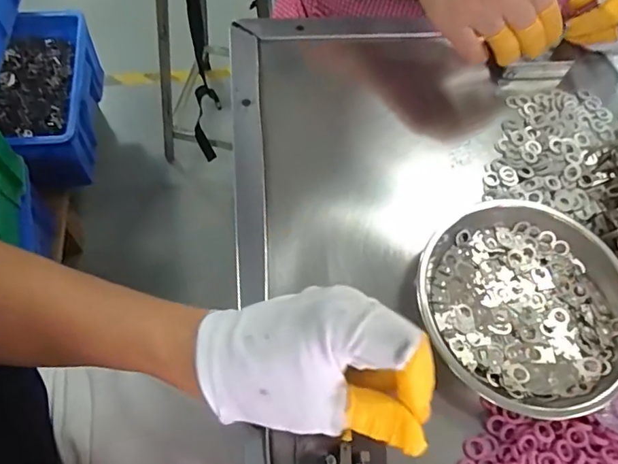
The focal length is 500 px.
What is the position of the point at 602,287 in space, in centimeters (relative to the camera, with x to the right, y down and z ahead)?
(21.0, 4.0, 36.1)

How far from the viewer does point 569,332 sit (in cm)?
34.7

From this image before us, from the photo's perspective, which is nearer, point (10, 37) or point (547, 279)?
point (547, 279)

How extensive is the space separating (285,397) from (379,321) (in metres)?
0.06

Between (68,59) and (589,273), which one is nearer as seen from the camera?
(589,273)

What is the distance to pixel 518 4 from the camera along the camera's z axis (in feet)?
1.26

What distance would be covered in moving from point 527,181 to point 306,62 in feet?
0.73

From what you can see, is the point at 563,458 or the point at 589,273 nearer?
the point at 563,458

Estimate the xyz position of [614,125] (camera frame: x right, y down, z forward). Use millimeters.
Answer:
(266, -93, 441)

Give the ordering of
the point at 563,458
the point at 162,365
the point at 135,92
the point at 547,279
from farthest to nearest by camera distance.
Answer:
the point at 135,92 → the point at 547,279 → the point at 563,458 → the point at 162,365

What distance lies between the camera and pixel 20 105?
39.41 inches

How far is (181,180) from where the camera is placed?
1.24 meters

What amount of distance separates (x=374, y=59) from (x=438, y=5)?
0.08 m

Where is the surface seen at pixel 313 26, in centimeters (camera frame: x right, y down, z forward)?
(0.4, -19.0, 46.6)

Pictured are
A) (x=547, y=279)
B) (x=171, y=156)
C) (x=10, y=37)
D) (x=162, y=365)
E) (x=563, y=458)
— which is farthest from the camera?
(x=171, y=156)

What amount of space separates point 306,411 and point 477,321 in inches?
6.25

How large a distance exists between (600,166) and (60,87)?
1002 millimetres

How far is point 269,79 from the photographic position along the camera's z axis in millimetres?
473

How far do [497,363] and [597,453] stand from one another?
7.5cm

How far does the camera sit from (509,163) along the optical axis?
417 mm

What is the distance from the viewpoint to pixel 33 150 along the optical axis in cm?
94.1

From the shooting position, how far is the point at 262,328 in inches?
10.07

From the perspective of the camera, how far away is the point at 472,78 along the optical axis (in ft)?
1.51
